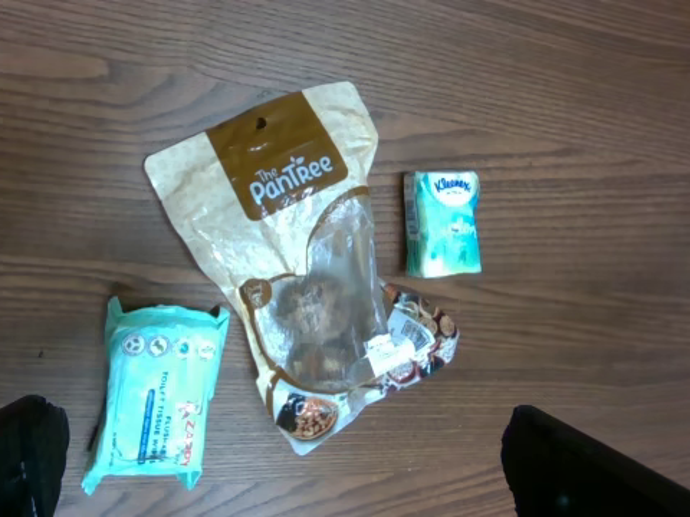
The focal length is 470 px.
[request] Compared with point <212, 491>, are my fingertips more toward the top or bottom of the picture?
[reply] top
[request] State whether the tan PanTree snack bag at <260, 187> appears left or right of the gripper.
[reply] left
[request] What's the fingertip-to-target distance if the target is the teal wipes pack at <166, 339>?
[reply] 21.1 centimeters
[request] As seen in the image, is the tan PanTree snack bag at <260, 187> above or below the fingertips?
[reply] above
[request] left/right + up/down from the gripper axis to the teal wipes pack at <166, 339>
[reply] 7.2 centimeters left / 10.2 centimeters down
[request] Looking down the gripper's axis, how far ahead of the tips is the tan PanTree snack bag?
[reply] 20.5 centimeters
